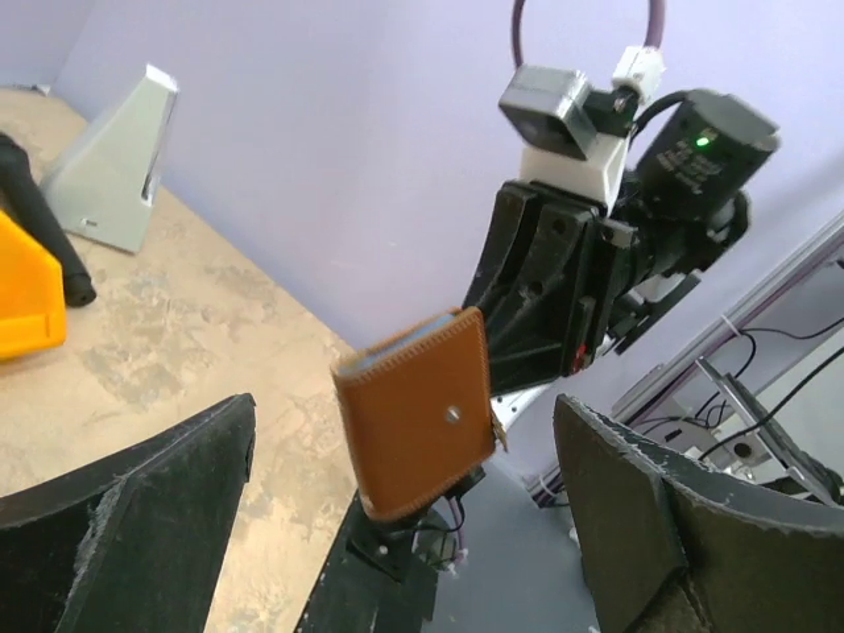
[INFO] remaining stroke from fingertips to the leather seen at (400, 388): 0.050 m
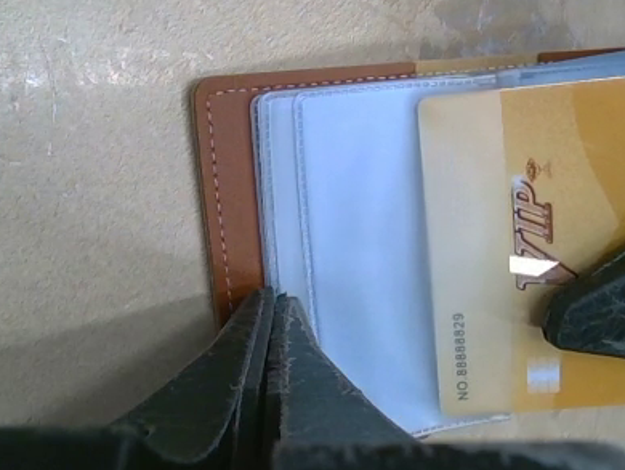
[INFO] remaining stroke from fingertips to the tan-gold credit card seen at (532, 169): 0.025 m
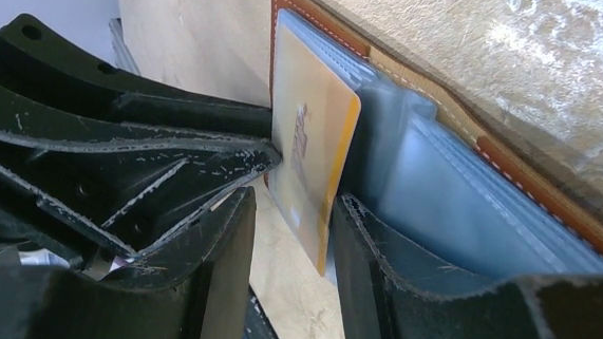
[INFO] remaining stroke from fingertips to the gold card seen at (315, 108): 0.016 m
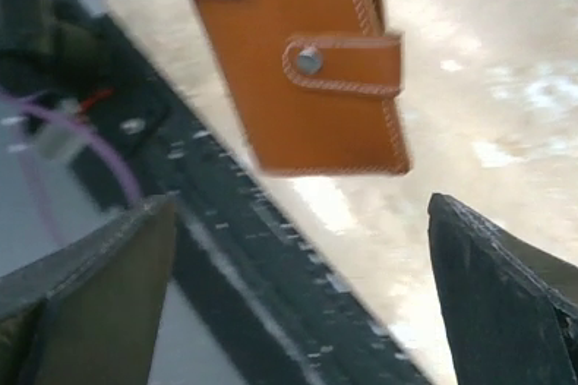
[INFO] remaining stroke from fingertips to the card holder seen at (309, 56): 0.072 m
